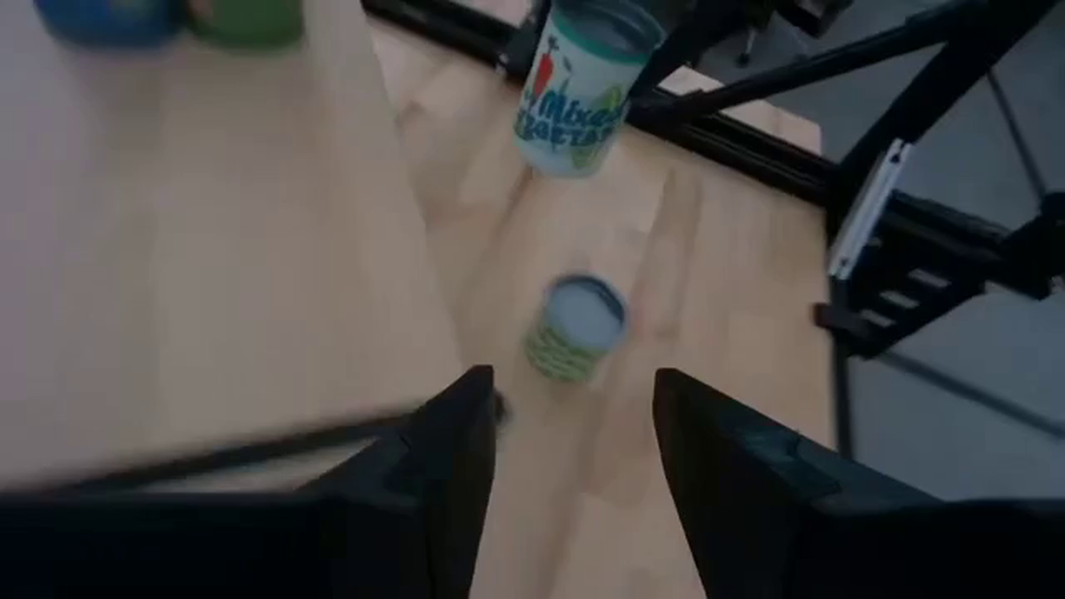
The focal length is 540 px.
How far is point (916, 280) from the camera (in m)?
0.66
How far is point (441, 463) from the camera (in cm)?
6.6
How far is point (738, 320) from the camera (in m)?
0.50
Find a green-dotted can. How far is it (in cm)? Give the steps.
Pixel: (578, 330)
Edge pixels: (553, 378), (601, 281)
Span in the image = √((601 - 553)² + (378 - 281)²) = 108 px
Actual span ≈ 8.2 cm
Distance = focal length · actual span / span in the image = 540 · 8.2 / 108 = 41.0 cm
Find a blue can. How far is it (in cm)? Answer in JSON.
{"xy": [102, 24], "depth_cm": 27.8}
